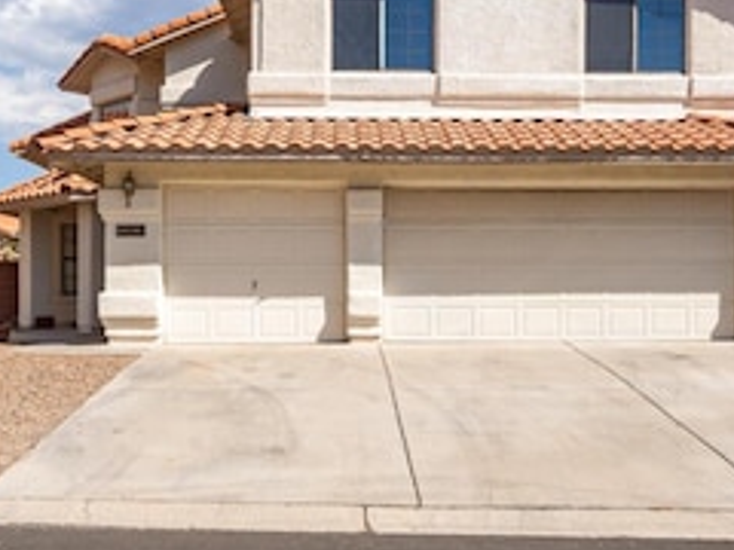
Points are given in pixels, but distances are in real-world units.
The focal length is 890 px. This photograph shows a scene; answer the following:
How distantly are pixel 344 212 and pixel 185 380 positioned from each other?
4332mm

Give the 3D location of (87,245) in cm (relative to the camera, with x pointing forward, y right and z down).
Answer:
(1791, -563, -57)

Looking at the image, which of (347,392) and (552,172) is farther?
(552,172)

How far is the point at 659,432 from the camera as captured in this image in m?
9.15

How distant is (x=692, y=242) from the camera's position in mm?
14455

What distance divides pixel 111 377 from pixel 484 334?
5.95 meters

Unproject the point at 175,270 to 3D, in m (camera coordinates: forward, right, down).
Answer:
(14.11, -3.03, -0.06)

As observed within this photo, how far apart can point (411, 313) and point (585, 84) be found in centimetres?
512

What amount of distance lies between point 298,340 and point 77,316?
6713mm

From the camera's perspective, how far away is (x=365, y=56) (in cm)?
1566

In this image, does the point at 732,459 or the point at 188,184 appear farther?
the point at 188,184

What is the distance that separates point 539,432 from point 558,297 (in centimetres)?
559

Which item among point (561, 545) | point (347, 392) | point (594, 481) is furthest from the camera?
point (347, 392)

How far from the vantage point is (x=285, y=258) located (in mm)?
14254

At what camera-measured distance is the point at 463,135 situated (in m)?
13.9

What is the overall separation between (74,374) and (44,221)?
29.4ft

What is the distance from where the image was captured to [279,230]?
561 inches

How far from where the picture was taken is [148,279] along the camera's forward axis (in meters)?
13.9

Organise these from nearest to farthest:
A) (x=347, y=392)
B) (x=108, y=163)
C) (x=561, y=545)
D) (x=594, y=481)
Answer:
1. (x=561, y=545)
2. (x=594, y=481)
3. (x=347, y=392)
4. (x=108, y=163)

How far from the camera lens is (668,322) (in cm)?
1435

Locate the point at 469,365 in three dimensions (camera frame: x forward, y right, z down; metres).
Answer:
(12.18, 1.40, 1.24)

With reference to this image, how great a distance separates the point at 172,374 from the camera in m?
11.5

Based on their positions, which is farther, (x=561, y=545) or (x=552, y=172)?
(x=552, y=172)
